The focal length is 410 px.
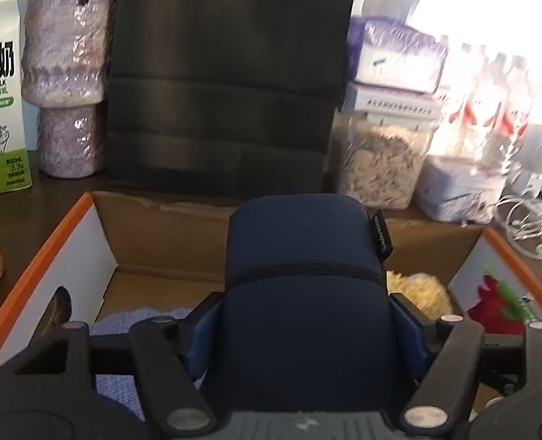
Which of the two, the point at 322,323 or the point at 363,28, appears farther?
the point at 363,28

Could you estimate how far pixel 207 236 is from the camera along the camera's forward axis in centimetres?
30.9

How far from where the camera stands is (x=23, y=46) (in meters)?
0.371

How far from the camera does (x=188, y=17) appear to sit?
0.388 meters

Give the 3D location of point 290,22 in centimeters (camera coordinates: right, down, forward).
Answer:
(1.8, -20.5, 38.7)

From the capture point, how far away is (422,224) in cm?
31.1

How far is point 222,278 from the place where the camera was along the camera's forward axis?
0.327m

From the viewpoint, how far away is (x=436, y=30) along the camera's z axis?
0.490 metres

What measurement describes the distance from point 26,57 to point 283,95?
0.991ft

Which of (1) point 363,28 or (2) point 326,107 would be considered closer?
(1) point 363,28

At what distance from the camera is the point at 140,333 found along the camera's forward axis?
9.3 cm

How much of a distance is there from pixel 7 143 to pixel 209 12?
0.270m

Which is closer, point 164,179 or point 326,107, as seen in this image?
point 326,107

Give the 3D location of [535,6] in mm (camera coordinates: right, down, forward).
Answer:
(403, -329, 466)

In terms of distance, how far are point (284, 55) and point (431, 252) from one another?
0.249 m

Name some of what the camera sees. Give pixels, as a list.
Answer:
- navy blue soft pouch (305, 245)

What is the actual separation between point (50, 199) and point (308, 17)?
13.57 inches

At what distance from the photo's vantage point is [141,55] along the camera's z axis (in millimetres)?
402
